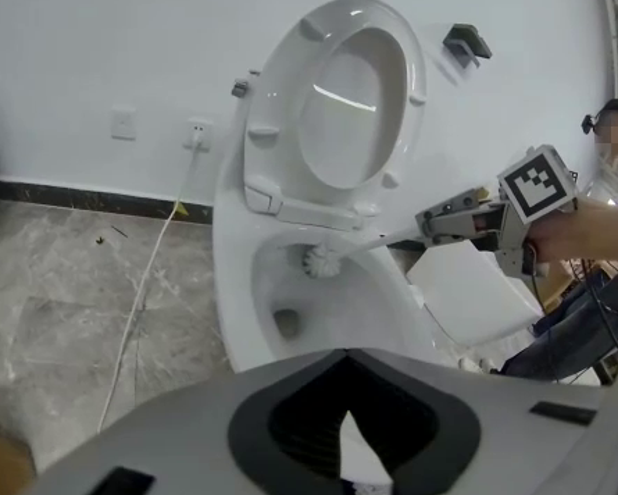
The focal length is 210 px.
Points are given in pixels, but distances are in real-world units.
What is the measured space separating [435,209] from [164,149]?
29.92 inches

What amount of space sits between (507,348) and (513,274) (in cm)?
142.3

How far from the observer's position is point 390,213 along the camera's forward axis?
1055 millimetres

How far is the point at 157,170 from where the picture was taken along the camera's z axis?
2.012 ft

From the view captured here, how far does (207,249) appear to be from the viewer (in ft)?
2.40

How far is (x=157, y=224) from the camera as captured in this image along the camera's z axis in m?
0.71

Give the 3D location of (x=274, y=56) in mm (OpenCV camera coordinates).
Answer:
(-60, -283, 248)

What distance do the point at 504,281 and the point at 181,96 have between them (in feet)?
4.27

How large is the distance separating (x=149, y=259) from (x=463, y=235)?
82.6 cm

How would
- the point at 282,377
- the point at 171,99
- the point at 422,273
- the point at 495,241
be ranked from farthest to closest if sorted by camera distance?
the point at 422,273 > the point at 171,99 > the point at 495,241 > the point at 282,377

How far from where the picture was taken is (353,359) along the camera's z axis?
0.297ft

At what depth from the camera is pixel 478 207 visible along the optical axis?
0.713 ft

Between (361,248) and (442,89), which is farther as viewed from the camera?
(442,89)

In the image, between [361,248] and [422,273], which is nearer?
[361,248]

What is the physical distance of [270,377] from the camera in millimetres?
78

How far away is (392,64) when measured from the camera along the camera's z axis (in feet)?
1.01

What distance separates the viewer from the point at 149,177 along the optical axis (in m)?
0.62

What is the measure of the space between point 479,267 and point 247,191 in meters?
0.94

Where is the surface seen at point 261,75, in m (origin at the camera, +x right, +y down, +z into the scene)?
(-0.077, -0.254, 0.260)

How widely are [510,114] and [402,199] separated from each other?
2.623ft

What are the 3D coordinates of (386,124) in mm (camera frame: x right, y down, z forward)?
(157, -260, 381)

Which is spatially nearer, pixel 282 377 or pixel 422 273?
pixel 282 377

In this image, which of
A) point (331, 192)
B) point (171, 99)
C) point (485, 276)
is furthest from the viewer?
point (485, 276)
